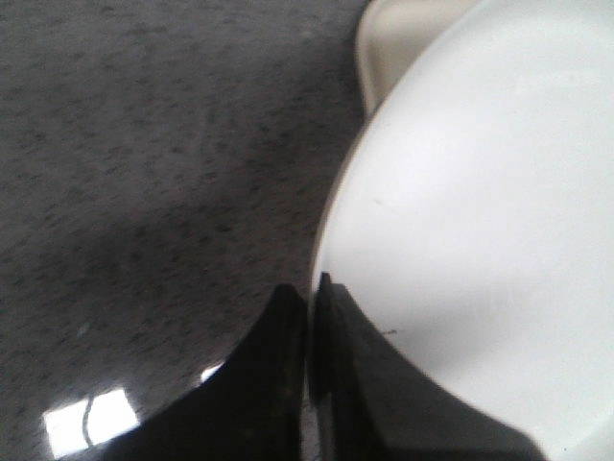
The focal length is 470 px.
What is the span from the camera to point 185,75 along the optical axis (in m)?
0.220

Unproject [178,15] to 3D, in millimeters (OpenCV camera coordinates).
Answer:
(-61, -91, 222)

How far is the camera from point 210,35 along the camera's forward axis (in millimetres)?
225

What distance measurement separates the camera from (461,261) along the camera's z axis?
14.5 centimetres

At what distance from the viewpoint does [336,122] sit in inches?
9.27

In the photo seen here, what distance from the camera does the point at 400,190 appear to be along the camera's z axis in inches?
5.23

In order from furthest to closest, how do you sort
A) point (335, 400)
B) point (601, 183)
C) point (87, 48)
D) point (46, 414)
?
1. point (87, 48)
2. point (46, 414)
3. point (601, 183)
4. point (335, 400)

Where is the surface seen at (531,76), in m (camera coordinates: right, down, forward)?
(0.067, -0.039, 0.141)

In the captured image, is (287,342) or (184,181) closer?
(287,342)

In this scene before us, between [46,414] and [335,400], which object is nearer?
[335,400]

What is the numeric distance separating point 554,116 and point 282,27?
13.9cm

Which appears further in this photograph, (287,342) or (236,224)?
(236,224)

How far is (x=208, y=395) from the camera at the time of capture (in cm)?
7.1

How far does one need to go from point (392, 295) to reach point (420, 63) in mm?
65

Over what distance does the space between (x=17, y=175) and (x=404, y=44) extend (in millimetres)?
193

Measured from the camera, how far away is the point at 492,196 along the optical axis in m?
0.145

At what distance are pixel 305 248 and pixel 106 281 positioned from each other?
0.291 ft

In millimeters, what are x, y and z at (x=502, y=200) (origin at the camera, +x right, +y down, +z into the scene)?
(60, -3, 146)

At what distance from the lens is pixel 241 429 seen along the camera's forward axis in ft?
0.197

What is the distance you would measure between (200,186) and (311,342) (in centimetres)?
12.2

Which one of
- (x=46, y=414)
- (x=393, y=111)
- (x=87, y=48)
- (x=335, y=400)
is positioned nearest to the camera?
(x=335, y=400)

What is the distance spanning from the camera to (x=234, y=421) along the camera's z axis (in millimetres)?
63

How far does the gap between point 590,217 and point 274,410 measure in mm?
139
